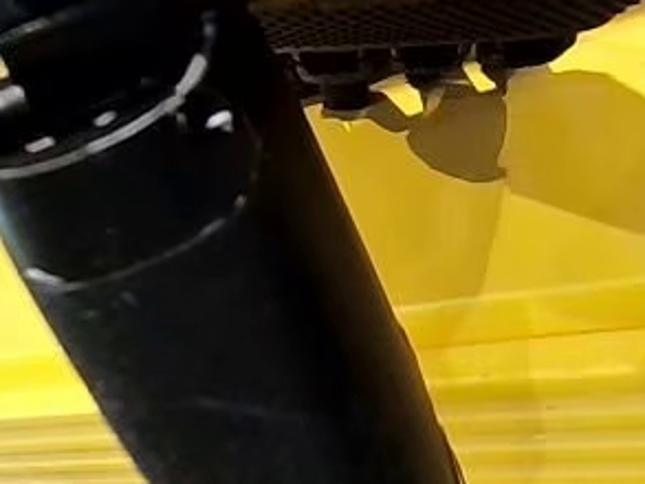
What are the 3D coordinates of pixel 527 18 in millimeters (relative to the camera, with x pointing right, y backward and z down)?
(22, -68, -24)

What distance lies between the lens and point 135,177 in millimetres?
51

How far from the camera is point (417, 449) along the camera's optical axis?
2.59 inches

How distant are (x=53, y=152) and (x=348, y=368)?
3.0 cm

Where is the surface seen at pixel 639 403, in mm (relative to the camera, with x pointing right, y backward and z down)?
(53, -108, 27)

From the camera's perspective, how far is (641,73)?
150 mm

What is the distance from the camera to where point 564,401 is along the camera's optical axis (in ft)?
0.376

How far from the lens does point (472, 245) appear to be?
144mm

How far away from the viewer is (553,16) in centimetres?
6.8

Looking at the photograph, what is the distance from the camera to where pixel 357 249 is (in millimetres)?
62

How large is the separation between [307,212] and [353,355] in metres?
0.014

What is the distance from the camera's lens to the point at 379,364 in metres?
0.062

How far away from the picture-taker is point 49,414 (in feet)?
0.591

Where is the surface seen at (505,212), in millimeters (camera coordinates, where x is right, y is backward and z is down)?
(41, -145, -7)
